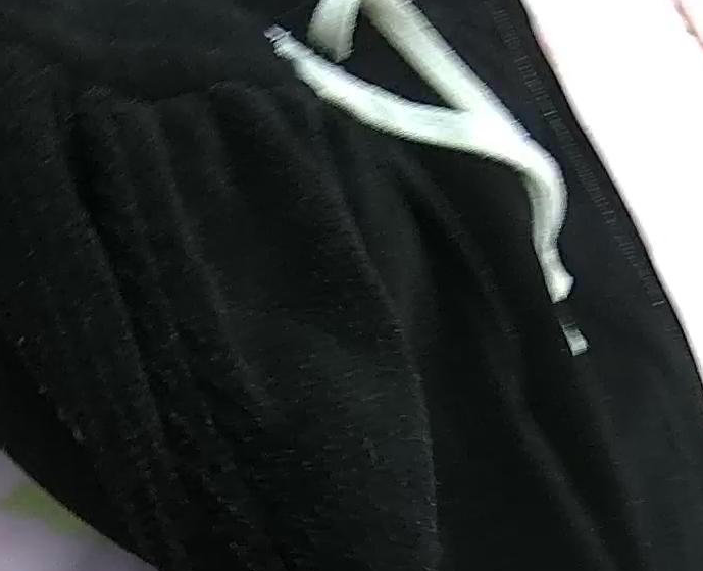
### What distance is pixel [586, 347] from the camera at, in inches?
15.5 in

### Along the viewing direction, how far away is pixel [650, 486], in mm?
397 mm

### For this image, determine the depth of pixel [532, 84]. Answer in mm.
419 mm

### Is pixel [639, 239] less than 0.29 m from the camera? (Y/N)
N

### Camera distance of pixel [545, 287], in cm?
31.3 cm

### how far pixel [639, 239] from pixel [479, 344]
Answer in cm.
24.2 cm

